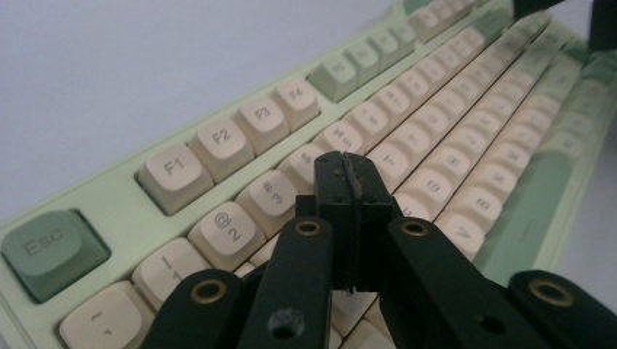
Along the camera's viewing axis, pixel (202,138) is 4.2 in out.
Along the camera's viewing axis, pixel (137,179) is 4.2 in out.
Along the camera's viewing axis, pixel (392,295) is 2.9 in out.
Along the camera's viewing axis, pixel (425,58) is 6.6 in out.
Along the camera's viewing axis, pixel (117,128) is 5.9 in out.
